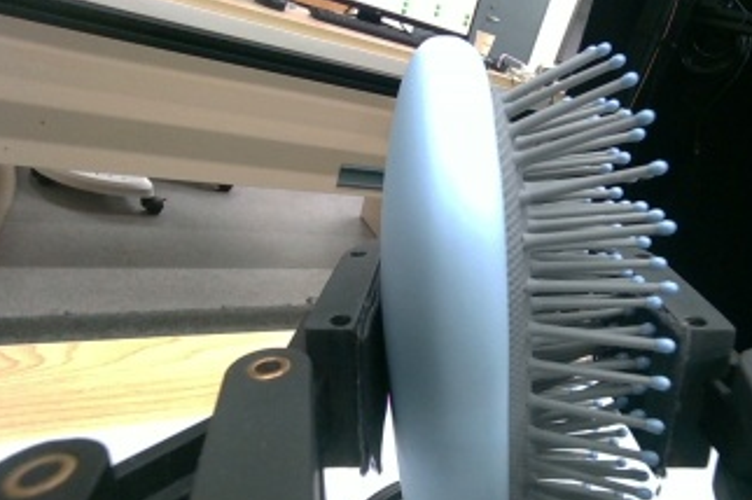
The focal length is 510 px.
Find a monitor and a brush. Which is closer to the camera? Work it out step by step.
Monitor: at (428, 1), depth ~ 155.2 cm
Brush: at (489, 248), depth ~ 7.1 cm
Comparison: 7.1 < 155.2
Closer to the camera: brush
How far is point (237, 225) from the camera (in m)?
1.753
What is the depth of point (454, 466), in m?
0.074
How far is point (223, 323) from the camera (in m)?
1.304
